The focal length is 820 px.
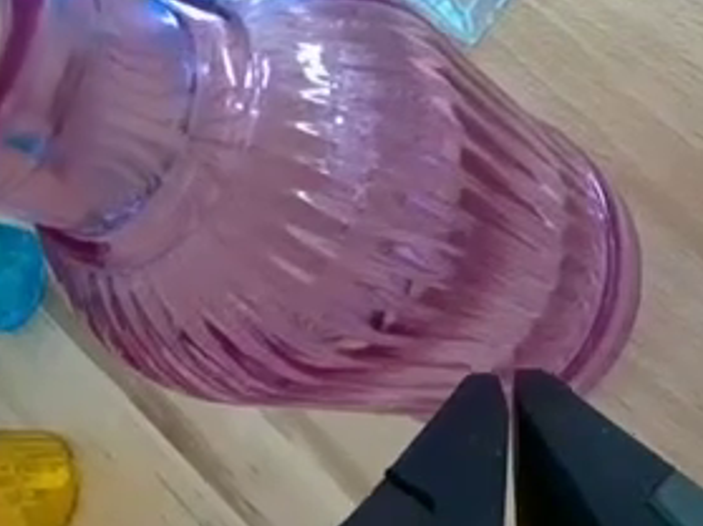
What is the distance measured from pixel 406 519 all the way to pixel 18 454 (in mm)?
402

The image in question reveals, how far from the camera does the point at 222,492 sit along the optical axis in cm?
39.4

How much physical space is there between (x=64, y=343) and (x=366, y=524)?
1.438ft

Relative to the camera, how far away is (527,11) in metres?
0.186

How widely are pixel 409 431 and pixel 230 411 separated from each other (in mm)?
99

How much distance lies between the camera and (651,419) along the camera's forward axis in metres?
0.156

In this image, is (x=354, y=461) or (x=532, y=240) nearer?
(x=532, y=240)

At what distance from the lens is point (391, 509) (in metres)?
0.068

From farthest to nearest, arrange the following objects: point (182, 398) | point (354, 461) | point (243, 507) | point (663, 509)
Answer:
point (182, 398), point (243, 507), point (354, 461), point (663, 509)

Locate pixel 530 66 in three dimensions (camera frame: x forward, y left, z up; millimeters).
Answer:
(183, -41, 45)

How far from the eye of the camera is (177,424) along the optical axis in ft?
1.368

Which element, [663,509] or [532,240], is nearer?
[663,509]

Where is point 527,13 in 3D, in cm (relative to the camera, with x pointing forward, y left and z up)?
(18.6, -4.1, 5.8)

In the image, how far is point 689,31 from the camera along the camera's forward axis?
165mm

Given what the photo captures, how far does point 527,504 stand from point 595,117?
0.110 meters

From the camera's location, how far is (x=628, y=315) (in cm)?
15.9

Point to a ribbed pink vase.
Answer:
[336, 212]

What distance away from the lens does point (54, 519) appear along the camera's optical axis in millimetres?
435
